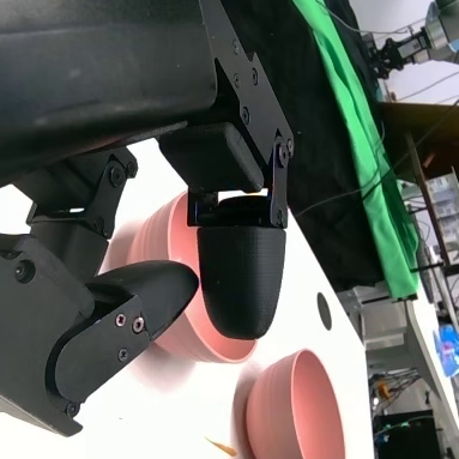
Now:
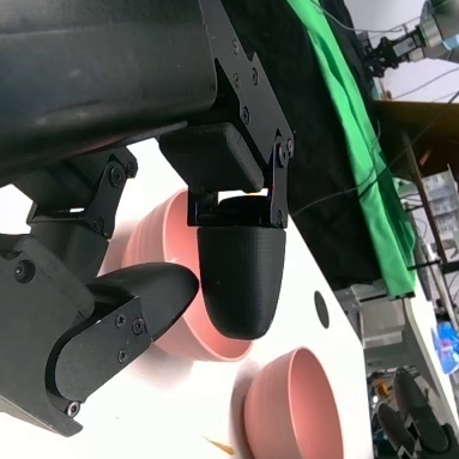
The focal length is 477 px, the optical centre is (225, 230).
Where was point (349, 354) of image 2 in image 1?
[351, 355]
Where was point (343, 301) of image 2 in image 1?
[345, 302]
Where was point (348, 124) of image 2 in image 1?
[352, 125]
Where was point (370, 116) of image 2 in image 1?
[375, 118]
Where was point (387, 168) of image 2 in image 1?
[391, 170]
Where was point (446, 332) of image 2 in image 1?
[448, 335]
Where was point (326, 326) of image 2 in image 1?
[328, 328]
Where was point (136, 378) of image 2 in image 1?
[137, 379]
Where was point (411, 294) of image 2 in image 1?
[414, 296]
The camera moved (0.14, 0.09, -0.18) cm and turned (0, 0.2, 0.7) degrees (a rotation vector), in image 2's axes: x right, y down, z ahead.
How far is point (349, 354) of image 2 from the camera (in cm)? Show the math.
In image 1: (351, 355)
Lens distortion: small
With the camera's turn undone = (351, 355) rotated by (0, -0.2, -0.7) degrees = (351, 353)
Disparity in x = 351 - 349 = 2 px, too small to triangulate
Estimated depth ~ 83.6 cm
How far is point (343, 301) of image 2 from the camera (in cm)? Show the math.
In image 1: (345, 302)
Lens distortion: small
With the camera's turn undone = (345, 302) rotated by (0, -0.2, -0.7) degrees = (344, 300)
Disparity in x = 344 - 343 = 1 px, too small to triangulate
Estimated depth ~ 123.7 cm
